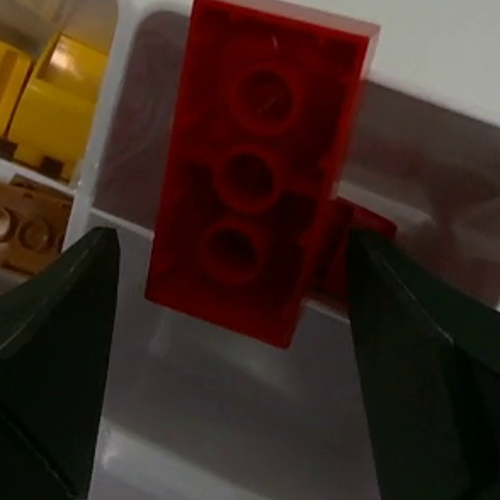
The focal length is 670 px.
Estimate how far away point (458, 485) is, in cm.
7.6
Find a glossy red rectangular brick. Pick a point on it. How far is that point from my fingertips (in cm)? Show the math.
Where the fingertips would meet: at (231, 248), depth ~ 14.9 cm
Glossy red rectangular brick: at (271, 67), depth ~ 12.0 cm
Ahead = object depth - fingertip depth = 12.0 - 14.9 = -2.9 cm
Right of the fingertips ~ 0.8 cm
Down from the fingertips ~ -3.7 cm
Total distance = sqrt(ahead**2 + right**2 + down**2) = sqrt((-2.9)**2 + 0.8**2 + (-3.7)**2) = 4.8 cm
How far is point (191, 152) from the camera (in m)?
0.131
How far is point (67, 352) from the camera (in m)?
0.103
